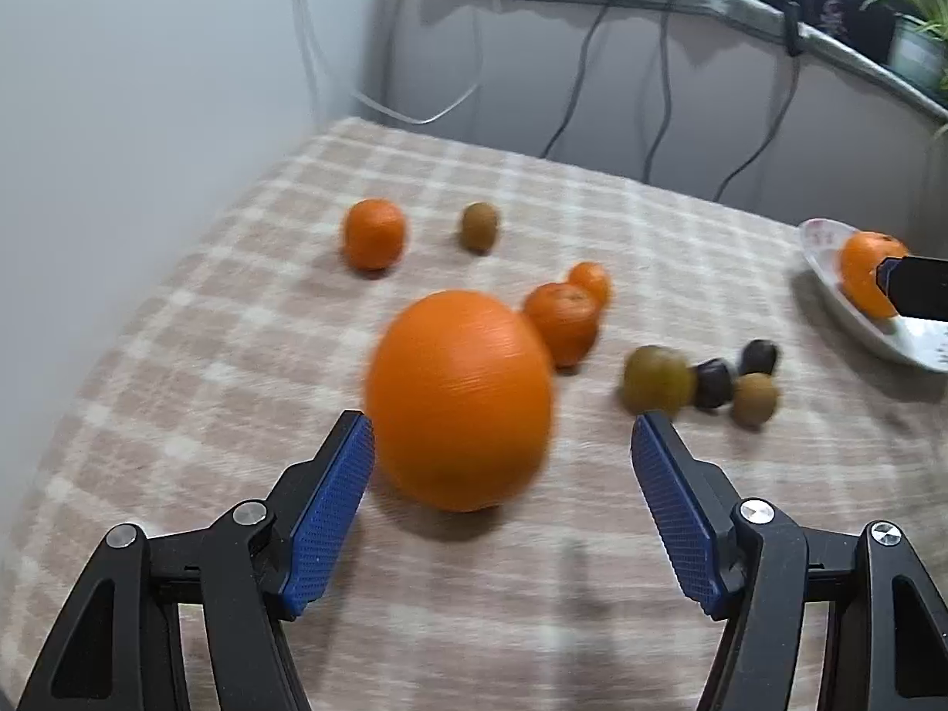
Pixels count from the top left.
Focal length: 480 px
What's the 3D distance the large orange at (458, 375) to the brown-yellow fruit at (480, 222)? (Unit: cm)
15.1
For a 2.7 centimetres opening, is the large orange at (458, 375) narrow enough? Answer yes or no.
No.
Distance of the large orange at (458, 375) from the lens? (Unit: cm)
12.7
